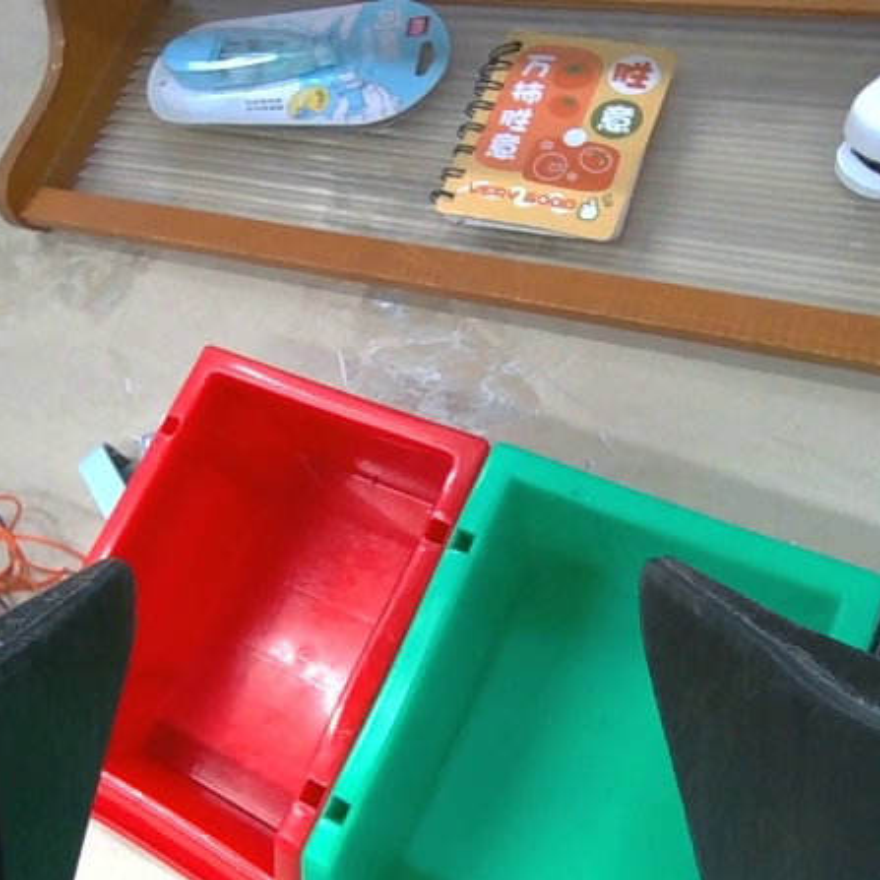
1. If someone wants to set a spoon beside the notebook on the same side as the gripper, which side, right or left, in the camera's view should they use?
left
2. Would nudging the notebook a little to the left in the camera's view make the gap between the notebook and the gripper smaller or larger?
smaller
